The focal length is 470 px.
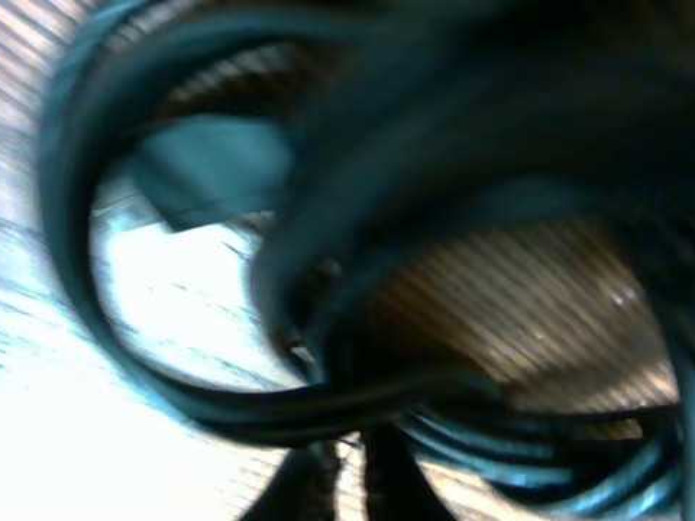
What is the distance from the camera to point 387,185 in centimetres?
6.8

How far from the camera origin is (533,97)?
0.196ft

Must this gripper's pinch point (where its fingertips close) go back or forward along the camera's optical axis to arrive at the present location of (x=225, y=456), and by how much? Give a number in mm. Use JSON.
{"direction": "forward", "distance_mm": 36}

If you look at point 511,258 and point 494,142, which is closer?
point 494,142

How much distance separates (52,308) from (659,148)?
0.11 m

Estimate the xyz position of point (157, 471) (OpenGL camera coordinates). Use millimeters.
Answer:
(-56, -62, -139)

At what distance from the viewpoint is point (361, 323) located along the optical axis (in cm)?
9.1

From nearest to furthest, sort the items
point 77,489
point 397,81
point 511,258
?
point 397,81 → point 511,258 → point 77,489

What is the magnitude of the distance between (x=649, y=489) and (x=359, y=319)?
68 millimetres

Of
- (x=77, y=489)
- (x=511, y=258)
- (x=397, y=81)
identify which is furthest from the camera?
(x=77, y=489)

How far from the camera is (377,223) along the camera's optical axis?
0.07 meters

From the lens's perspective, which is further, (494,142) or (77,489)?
(77,489)

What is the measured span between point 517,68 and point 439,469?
10.6cm

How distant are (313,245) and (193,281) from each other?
0.03m

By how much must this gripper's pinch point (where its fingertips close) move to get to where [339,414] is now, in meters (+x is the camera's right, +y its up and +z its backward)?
(-0.002, 0.002, -0.002)

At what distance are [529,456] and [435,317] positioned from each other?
0.126ft

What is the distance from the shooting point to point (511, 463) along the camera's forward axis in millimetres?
101

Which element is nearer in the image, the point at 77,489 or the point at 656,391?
the point at 656,391

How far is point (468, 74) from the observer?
6.0 centimetres

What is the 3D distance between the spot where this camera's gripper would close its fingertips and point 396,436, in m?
0.02

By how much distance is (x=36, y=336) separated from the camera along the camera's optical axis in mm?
106

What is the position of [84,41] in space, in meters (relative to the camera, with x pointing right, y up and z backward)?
(-0.037, 0.031, -0.066)

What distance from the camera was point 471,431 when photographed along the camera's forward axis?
0.329ft

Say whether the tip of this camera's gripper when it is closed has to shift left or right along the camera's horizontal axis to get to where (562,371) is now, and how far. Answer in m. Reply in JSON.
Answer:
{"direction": "right", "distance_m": 0.046}

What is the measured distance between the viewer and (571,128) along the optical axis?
0.06 metres

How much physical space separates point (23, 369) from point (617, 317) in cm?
13.4

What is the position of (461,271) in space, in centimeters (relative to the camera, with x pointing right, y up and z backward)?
(2.1, -0.2, -8.6)
